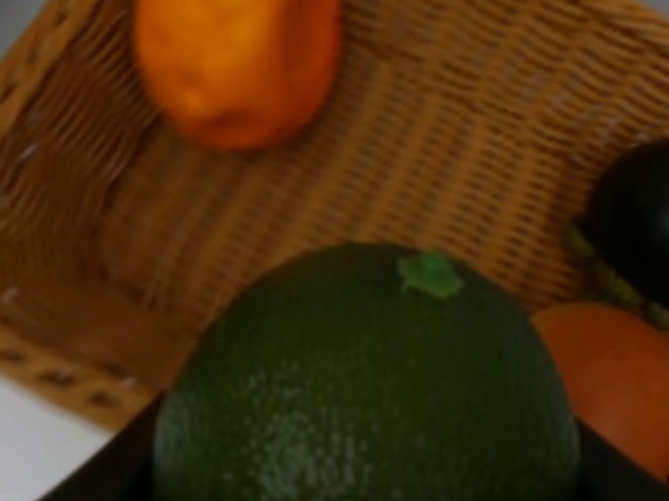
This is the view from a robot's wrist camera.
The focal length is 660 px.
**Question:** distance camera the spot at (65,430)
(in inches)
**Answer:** 9.9

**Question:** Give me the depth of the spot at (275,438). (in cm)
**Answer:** 7.7

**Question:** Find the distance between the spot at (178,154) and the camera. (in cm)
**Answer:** 25.5

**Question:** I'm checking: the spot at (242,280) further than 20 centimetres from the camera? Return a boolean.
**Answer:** true

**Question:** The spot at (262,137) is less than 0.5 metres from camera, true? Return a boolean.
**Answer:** true

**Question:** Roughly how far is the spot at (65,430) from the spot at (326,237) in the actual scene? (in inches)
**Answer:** 4.8

